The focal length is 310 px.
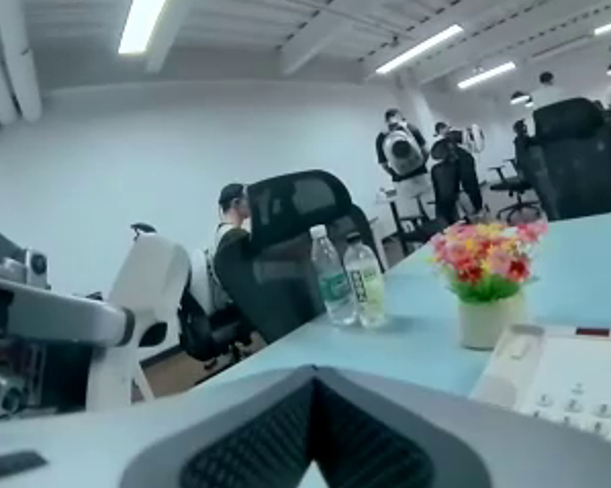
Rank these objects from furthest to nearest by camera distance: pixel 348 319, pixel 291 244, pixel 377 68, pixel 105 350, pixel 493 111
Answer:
pixel 493 111 → pixel 377 68 → pixel 291 244 → pixel 348 319 → pixel 105 350

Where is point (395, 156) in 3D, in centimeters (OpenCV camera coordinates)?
(85.6, -82.9, 277.8)

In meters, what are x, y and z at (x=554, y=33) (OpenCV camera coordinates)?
(3.849, -3.147, 3.253)

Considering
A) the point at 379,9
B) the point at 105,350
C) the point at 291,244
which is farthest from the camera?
the point at 379,9

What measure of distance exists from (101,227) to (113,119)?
0.981 m

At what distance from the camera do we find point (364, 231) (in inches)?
35.71

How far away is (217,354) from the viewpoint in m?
1.799

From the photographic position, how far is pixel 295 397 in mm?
98

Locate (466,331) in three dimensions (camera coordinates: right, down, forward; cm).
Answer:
(24.2, 13.8, 43.2)

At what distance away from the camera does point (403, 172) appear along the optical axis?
9.329ft

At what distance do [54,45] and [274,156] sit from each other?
2.404 m

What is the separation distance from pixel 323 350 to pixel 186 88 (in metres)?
3.018

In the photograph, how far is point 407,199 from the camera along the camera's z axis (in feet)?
9.874

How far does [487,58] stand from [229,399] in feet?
18.721

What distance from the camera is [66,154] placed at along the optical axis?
2208 millimetres

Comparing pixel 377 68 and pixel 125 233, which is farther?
pixel 377 68

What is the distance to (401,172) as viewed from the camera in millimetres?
2863

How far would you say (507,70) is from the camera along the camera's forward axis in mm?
3902

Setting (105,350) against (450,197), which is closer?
(105,350)

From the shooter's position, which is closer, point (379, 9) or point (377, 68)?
point (379, 9)

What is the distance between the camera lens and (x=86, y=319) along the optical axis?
0.157m

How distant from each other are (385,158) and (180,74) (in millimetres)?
2242

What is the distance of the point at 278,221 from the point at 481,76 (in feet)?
16.209
